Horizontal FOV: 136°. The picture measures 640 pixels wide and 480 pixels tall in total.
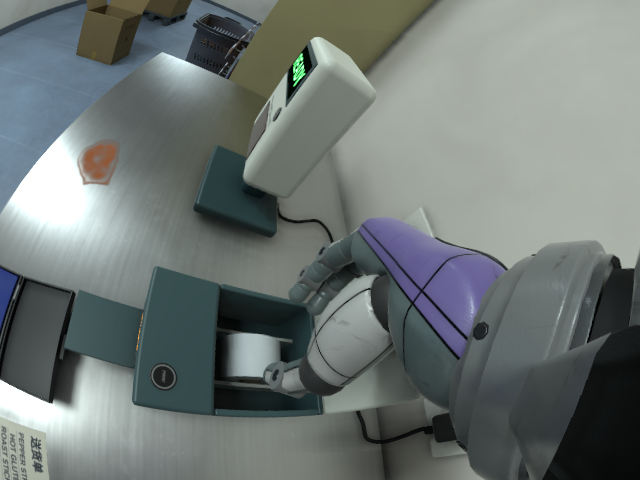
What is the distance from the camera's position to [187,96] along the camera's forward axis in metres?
0.48

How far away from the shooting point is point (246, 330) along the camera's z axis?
29.9 cm

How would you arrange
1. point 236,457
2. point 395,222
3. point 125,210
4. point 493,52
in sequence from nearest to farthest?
1. point 395,222
2. point 236,457
3. point 125,210
4. point 493,52

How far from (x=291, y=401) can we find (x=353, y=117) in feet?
1.01

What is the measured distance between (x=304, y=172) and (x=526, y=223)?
27.6 cm

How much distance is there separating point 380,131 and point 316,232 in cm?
28.2

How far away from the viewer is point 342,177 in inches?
25.28

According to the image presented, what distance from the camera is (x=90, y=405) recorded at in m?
0.15

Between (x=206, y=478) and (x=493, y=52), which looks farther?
(x=493, y=52)

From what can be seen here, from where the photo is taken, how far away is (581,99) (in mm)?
201

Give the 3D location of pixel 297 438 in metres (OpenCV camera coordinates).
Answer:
(-0.027, 0.234, 0.259)

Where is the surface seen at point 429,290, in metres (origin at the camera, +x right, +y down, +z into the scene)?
(0.029, 0.013, 0.067)

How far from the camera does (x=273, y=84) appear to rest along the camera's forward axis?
2.387 ft

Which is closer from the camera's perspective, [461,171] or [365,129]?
[461,171]

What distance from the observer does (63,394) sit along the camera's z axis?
0.14 metres

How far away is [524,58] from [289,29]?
1.959 feet

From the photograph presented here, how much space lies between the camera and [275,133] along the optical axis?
266mm

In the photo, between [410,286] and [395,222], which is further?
[395,222]

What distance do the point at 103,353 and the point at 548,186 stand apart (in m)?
0.49

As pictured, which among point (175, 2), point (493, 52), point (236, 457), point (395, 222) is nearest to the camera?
point (395, 222)

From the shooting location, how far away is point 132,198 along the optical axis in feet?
0.97

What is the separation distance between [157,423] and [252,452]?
0.10 metres

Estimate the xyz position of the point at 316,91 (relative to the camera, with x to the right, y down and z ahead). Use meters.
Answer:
(-0.003, -0.140, 0.229)
